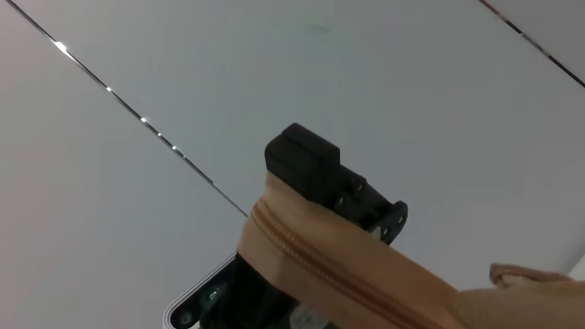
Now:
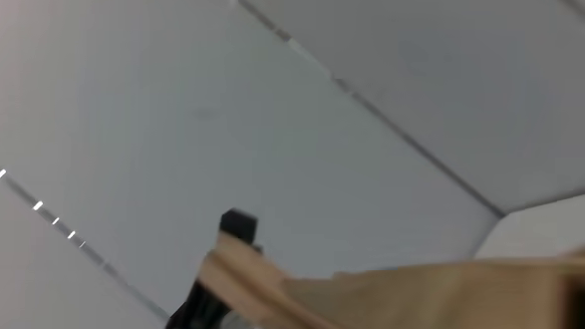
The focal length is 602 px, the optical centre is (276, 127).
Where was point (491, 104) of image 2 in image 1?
out of view
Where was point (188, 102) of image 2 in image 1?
[301, 18]
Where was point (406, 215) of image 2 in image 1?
[547, 151]
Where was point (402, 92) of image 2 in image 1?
[554, 6]
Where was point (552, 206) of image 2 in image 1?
out of view
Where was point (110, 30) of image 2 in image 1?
out of view
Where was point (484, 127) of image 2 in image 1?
out of view
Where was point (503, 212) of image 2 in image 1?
out of view
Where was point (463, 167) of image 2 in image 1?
out of view
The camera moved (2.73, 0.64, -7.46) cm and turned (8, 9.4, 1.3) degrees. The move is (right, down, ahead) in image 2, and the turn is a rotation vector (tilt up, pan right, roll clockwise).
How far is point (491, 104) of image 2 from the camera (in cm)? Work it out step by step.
Same point in image 1: out of view, so can't triangulate
Depth ≈ 79.1 cm
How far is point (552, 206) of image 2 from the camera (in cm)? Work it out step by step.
Same point in image 1: out of view, so can't triangulate
Depth ≈ 80.1 cm
